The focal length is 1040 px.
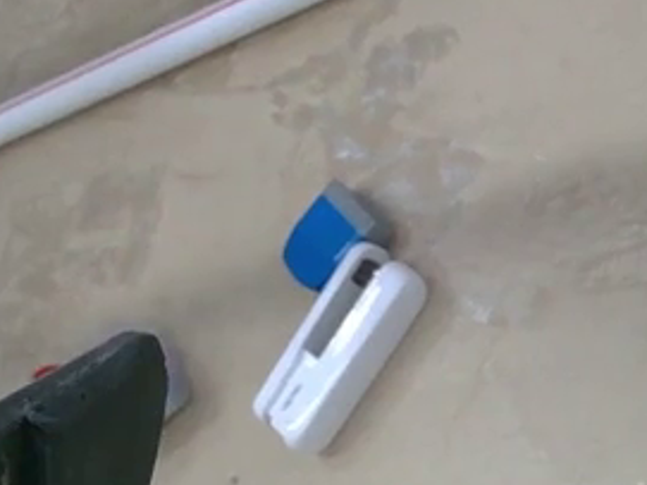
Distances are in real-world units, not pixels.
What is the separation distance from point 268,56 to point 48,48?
8.59 inches

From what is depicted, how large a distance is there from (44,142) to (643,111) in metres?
0.437

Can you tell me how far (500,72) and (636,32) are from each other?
7.6 cm

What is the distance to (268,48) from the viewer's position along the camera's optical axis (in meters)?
0.652

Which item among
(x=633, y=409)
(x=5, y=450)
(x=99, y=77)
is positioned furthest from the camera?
(x=99, y=77)

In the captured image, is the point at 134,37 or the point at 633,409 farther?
the point at 134,37

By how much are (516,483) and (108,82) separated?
0.396 meters

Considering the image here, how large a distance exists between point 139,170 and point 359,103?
16.6 centimetres

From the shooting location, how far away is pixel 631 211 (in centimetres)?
46.9

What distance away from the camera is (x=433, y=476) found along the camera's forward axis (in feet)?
1.590

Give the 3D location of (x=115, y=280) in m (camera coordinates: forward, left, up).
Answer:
(0.661, 0.124, -0.023)

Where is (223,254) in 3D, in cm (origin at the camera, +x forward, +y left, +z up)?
(61.5, 5.5, -0.7)

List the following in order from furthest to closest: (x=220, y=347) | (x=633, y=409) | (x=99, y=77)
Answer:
(x=99, y=77), (x=220, y=347), (x=633, y=409)

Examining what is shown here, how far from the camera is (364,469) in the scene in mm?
509

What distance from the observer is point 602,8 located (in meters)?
0.516

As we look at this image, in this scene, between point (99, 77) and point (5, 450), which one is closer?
point (5, 450)

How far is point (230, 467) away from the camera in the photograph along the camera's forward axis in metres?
0.559

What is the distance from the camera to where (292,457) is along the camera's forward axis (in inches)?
21.13

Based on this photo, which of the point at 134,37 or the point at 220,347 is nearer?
the point at 220,347

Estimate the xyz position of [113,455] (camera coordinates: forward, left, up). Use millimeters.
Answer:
(135, 26, -27)

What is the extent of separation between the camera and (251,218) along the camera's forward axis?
2.004ft

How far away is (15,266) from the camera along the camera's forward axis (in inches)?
28.48

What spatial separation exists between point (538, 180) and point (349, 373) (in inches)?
5.20
